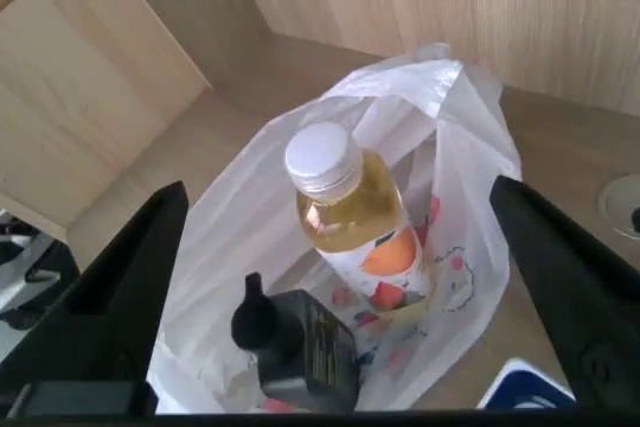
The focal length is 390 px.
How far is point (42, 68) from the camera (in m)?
0.487
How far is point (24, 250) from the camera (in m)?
1.569
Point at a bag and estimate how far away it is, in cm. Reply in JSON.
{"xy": [253, 237], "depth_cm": 35.7}
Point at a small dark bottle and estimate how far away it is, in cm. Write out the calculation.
Position in the image: (298, 338)
Endpoints: (280, 400), (314, 299)
Span in pixels = √((314 - 280)² + (400 - 299)²) = 107 px
Real span ≈ 6.7 cm
Distance = focal length · real span / span in pixels = 390 · 6.7 / 107 = 24.4 cm
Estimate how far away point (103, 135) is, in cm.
56.6
